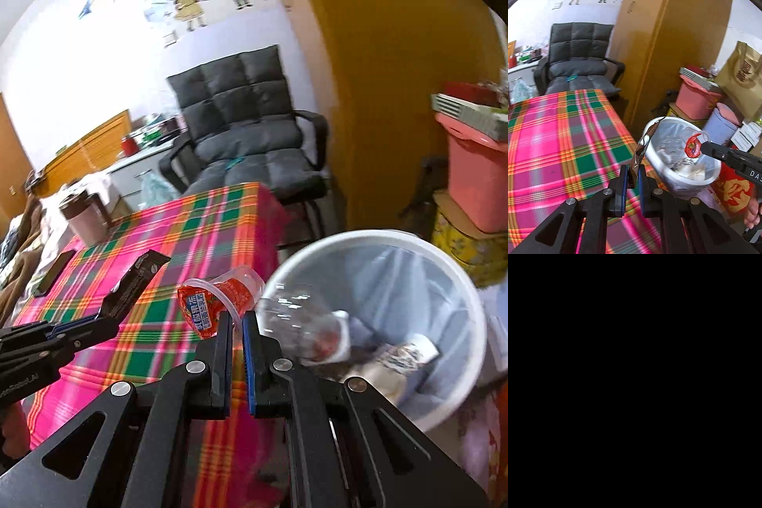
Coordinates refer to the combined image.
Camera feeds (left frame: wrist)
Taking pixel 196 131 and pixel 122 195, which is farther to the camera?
pixel 122 195

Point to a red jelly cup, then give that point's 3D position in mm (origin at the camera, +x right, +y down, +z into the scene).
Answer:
[207,303], at (-25, 27, 127)

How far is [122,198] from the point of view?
42.26 inches

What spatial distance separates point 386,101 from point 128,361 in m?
0.640

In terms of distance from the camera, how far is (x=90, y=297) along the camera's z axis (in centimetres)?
34.0

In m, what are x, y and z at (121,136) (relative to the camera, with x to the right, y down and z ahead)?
(-0.799, -0.738, 1.185)

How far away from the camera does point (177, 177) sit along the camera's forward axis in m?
0.736

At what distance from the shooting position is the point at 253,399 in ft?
0.216

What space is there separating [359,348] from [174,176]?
2.306ft

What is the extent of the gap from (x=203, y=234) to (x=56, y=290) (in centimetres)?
36.4

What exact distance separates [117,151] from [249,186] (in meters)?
1.249

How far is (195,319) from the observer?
13.0 centimetres

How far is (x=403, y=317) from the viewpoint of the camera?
28.0 centimetres

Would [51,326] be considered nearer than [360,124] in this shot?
Yes

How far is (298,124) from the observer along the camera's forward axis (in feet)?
2.558

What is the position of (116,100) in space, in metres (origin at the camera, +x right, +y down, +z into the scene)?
(-0.837, -0.984, 1.100)

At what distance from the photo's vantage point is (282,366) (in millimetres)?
78

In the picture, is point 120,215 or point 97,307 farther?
point 120,215
